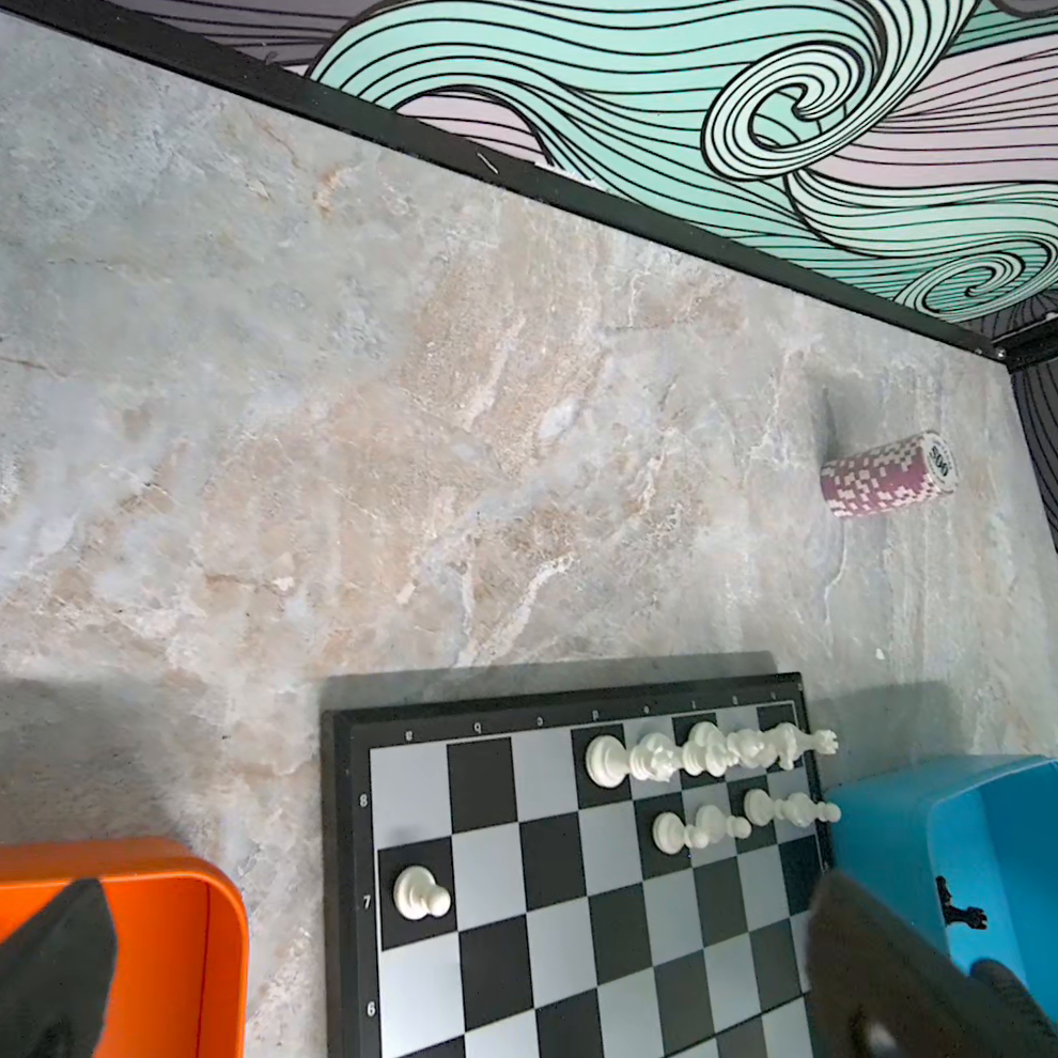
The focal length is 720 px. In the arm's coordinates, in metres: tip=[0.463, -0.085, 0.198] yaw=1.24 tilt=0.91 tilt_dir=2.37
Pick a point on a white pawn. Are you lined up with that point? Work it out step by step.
White pawn: pixel (421, 897)
Spot straight below the gripper: (185, 820)
Error right in the image ≈ 0.080 m
Error up in the image ≈ -0.026 m
Image right, in the arm's axes = (cos(yaw), sin(yaw)) = (cos(1.24), sin(1.24)) = (0.325, 0.946)
Image up, in the arm's axes = (-sin(yaw), cos(yaw)) = (-0.946, 0.325)
Move = error right × image right + error up × image up = 0.080 × (0.325, 0.946) + (-0.026) × (-0.946, 0.325) = (0.051, 0.067) m
Target = tip + move = (0.463, -0.085) + (0.051, 0.067) = (0.514, -0.018) m
Length of the move = √(0.051² + 0.067²) = 0.084 m
Lined up (within 0.02 m)? 0.084 ≥ 0.02, so no
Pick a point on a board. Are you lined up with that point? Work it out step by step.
Board: pixel (606, 981)
Spot straight below the gripper: (185, 820)
Error right in the image ≈ 0.172 m
Error up in the image ≈ -0.064 m
Image right, in the arm's axes = (cos(yaw), sin(yaw)) = (cos(1.24), sin(1.24)) = (0.325, 0.946)
Image up, in the arm's axes = (-sin(yaw), cos(yaw)) = (-0.946, 0.325)
Move = error right × image right + error up × image up = 0.172 × (0.325, 0.946) + (-0.064) × (-0.946, 0.325) = (0.116, 0.142) m
Target = tip + move = (0.463, -0.085) + (0.116, 0.142) = (0.579, 0.057) m
Length of the move = √(0.116² + 0.142²) = 0.183 m
Lined up (within 0.02 m)? 0.183 ≥ 0.02, so no
